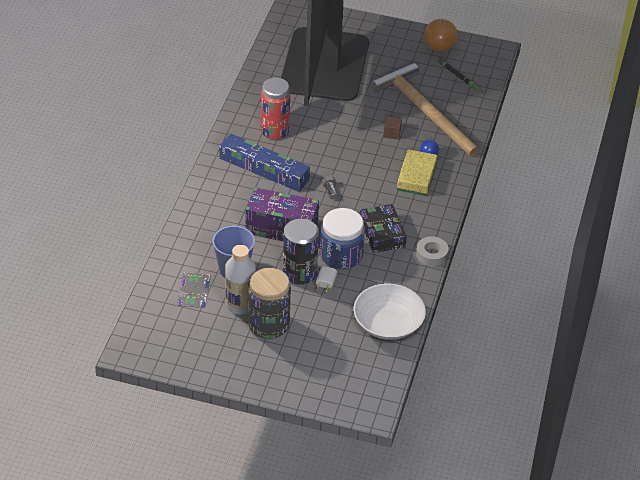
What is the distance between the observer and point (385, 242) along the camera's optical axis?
3561mm

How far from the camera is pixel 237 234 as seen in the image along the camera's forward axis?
3.511 metres

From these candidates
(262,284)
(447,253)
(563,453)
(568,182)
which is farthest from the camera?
(568,182)

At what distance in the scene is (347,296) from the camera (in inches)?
137.49

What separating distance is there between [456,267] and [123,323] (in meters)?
1.324

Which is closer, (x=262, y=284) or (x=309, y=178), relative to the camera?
(x=262, y=284)

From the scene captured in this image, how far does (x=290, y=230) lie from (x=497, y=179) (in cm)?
143.3

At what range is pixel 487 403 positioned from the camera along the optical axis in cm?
424.0

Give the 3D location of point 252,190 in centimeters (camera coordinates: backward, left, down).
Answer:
(-368.7, 13.6, -10.0)

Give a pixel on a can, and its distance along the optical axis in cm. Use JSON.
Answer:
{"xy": [300, 251], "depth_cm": 343.8}

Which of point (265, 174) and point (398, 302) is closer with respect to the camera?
point (398, 302)

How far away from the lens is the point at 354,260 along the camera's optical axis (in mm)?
3528

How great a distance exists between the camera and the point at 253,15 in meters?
5.209

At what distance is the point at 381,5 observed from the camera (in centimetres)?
525.9

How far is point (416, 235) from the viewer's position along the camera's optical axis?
361.2cm

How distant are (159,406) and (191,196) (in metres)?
0.720

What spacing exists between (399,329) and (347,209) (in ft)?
0.864

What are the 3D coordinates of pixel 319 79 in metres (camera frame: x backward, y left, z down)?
(-3.917, 0.001, -0.345)
